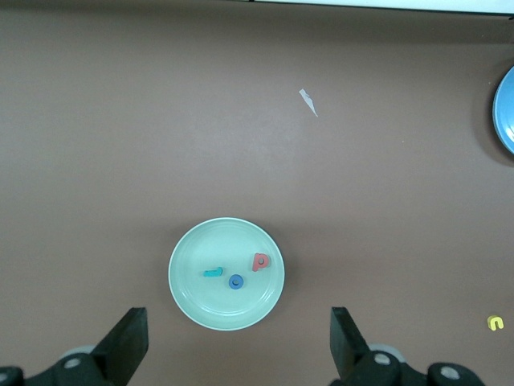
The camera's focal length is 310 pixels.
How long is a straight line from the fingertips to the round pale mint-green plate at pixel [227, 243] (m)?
Roughly 0.389 m
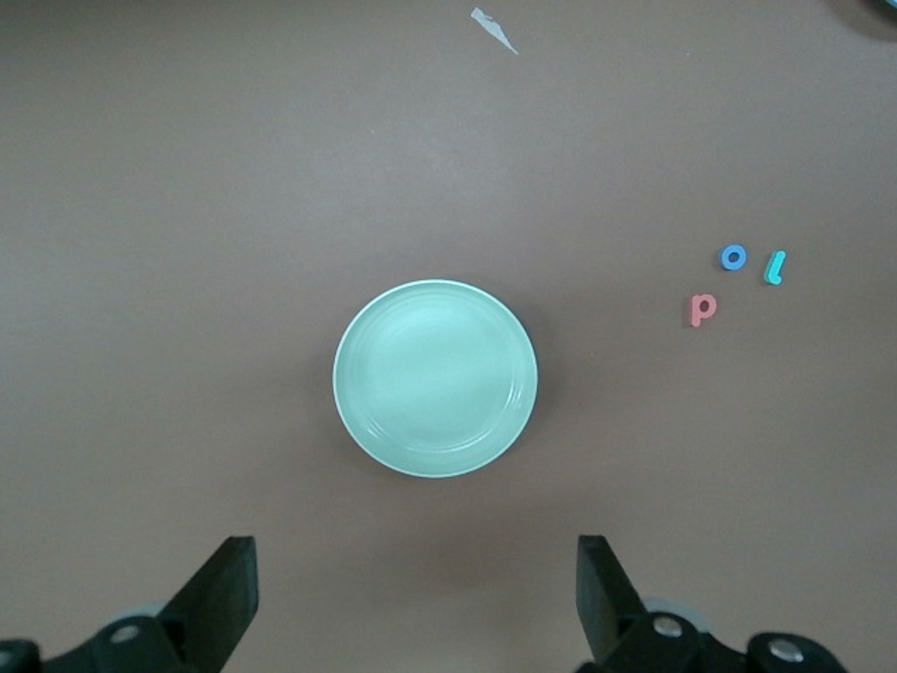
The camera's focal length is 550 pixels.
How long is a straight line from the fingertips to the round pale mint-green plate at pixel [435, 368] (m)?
Roughly 0.384 m
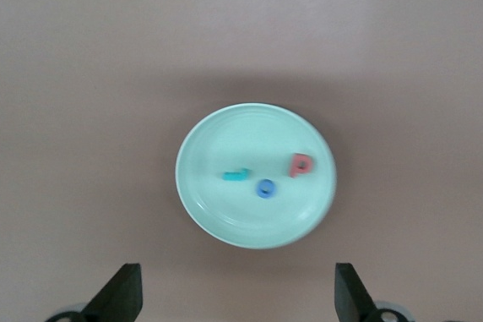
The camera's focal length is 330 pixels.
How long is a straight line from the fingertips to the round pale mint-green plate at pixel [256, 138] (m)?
Roughly 0.263 m
